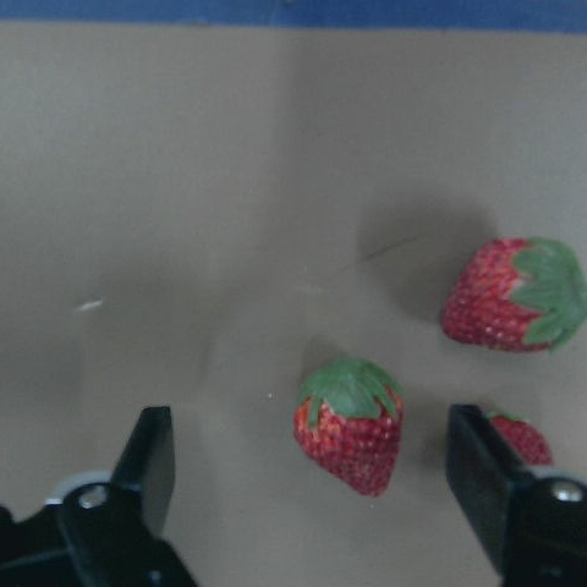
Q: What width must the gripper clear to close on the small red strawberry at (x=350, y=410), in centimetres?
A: 2.9
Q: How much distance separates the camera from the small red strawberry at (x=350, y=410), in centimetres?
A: 14.8
